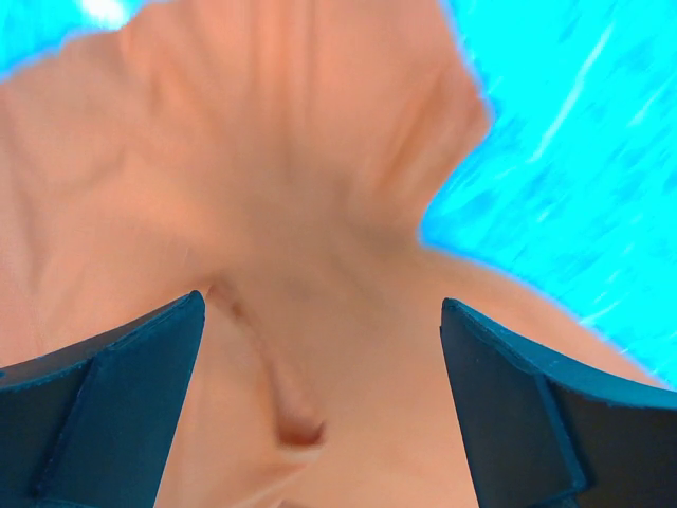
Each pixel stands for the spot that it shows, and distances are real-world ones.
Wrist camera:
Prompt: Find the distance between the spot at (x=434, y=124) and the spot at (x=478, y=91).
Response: ~3.4 cm.

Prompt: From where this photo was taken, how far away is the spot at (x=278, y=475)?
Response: ~29.4 cm.

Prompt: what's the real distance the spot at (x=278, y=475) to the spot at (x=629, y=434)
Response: ~28.8 cm.

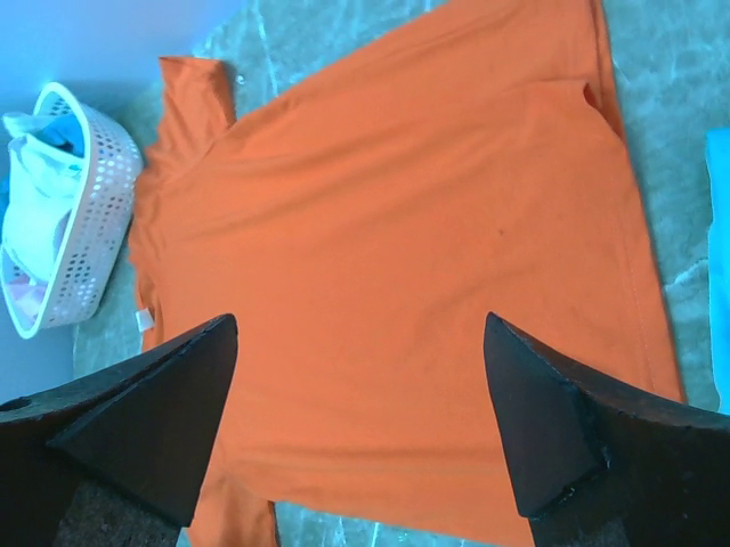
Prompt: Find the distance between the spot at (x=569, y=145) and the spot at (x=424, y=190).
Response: ~11.3 cm.

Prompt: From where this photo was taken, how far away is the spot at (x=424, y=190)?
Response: ~36.3 cm.

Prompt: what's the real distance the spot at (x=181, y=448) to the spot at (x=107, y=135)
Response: ~61.0 cm.

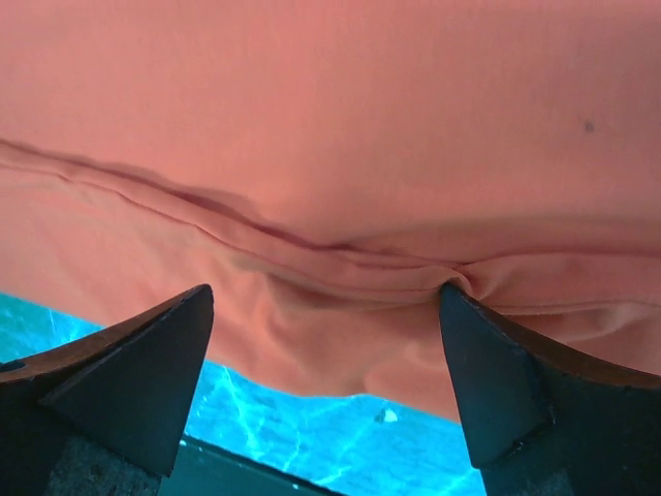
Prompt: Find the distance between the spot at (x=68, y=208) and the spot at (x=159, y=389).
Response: ~13.6 cm.

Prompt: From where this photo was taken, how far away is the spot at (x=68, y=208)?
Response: ~19.6 cm.

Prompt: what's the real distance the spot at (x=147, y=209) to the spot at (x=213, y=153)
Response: ~4.3 cm.

